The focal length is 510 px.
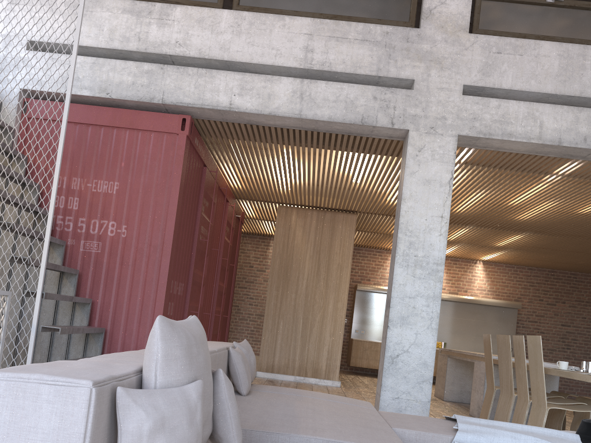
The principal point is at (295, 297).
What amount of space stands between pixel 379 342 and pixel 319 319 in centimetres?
331

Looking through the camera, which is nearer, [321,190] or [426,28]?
[426,28]

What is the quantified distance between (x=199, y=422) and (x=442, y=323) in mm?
11793

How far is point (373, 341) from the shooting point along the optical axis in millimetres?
12111

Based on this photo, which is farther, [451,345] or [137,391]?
[451,345]

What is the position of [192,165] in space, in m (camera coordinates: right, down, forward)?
(-1.25, -1.61, 6.14)

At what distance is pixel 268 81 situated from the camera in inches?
218

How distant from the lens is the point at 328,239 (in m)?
9.36

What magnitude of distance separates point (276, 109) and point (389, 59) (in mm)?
1344

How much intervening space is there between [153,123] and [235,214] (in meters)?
3.73

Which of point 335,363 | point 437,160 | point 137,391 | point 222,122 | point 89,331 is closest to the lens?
point 137,391

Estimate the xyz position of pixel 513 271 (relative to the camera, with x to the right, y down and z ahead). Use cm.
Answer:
(569, -69, 1319)

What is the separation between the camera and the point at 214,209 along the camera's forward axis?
295 inches

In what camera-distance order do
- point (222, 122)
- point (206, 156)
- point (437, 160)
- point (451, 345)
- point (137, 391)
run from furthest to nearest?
point (451, 345) > point (206, 156) > point (222, 122) > point (437, 160) > point (137, 391)

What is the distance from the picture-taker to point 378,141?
636 centimetres

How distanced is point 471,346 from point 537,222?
475 cm

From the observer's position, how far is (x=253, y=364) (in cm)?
407

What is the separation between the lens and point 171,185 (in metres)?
5.63

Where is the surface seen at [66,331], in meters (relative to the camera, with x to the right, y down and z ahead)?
(-2.07, 0.30, 4.57)

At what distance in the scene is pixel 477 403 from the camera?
7222mm

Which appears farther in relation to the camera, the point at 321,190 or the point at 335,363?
the point at 335,363

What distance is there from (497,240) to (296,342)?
15.7 feet

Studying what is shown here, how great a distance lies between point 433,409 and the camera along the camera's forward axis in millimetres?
7637
